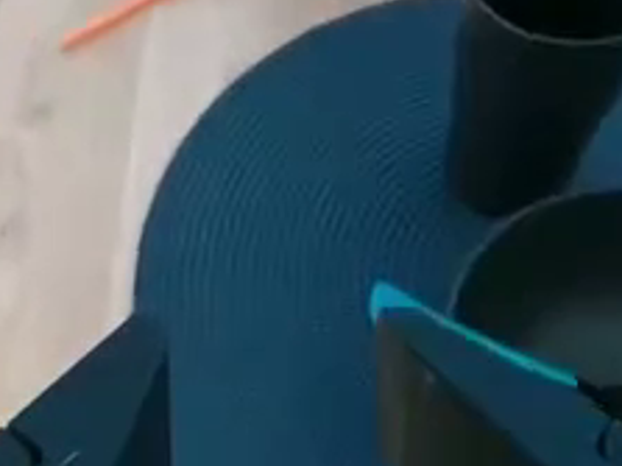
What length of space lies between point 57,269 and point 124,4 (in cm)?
18.5

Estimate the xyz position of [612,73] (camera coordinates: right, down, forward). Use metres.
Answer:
(0.113, -0.061, 0.359)

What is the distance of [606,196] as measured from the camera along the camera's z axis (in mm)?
374

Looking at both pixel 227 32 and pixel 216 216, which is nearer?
pixel 216 216

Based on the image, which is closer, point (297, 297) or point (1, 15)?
point (297, 297)

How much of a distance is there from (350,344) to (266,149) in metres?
0.12

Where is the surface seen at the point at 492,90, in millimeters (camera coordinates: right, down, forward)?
(72, -59, 380)

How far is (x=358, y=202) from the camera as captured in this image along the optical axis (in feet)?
1.51

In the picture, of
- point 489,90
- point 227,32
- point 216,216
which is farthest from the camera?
point 227,32

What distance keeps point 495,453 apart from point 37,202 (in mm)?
415

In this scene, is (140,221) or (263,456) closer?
(263,456)

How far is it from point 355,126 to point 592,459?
0.42m

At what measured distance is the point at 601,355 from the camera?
0.41m

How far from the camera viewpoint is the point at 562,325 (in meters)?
0.40

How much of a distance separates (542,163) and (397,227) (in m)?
0.08

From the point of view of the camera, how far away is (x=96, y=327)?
42.5cm

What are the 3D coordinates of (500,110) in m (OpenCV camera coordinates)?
(0.077, -0.051, 0.386)

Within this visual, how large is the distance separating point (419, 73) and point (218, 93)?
11.1 cm

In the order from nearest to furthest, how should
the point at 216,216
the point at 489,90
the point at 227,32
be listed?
the point at 489,90 → the point at 216,216 → the point at 227,32

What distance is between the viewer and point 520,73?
361 mm

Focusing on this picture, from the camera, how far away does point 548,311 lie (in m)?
0.40

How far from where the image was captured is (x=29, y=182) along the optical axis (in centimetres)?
46.7

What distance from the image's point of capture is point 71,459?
0.223 ft
